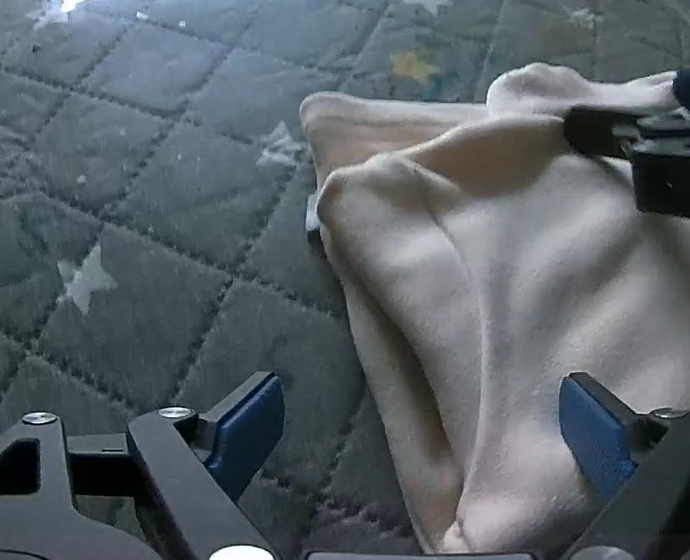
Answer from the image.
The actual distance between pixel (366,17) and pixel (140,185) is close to 5.6 inches.
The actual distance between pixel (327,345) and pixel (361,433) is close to 1.2 inches.
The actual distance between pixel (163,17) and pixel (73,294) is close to 6.1 inches.
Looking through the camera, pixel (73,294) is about 7.8 inches away.
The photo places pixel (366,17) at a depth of 11.3 inches.
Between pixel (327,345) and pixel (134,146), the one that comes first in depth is pixel (327,345).
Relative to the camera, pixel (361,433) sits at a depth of 7.2 inches.
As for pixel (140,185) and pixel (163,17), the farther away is pixel (163,17).
